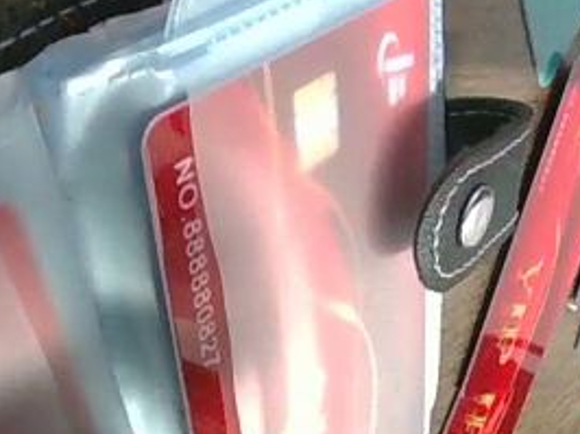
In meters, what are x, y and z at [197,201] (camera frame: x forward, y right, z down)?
(0.089, -0.010, -0.002)

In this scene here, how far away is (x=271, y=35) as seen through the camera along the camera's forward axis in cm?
9.2

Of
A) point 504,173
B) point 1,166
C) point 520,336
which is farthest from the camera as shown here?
point 520,336

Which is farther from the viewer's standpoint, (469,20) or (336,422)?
(469,20)

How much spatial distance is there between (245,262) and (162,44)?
0.095 ft

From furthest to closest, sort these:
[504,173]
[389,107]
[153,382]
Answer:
[504,173], [389,107], [153,382]

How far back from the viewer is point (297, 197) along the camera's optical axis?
103 mm

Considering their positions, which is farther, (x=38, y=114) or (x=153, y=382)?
(x=153, y=382)

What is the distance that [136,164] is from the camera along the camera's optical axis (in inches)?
3.24

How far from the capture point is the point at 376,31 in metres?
0.109

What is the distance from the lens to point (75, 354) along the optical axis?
3.22 inches

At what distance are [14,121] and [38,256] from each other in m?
0.012

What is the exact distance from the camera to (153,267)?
0.289 feet

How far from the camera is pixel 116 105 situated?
0.078m

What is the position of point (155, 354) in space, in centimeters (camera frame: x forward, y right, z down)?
(9.3, -1.4, 1.5)

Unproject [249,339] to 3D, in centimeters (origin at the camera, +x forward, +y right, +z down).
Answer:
(10.3, -0.5, 1.5)

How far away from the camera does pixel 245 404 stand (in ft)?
0.351

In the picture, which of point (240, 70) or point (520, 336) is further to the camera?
point (520, 336)

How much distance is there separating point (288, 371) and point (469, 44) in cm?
7.8

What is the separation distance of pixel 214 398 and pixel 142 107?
0.038 metres

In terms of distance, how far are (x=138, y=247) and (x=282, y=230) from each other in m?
0.022

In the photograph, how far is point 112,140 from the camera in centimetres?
7.9
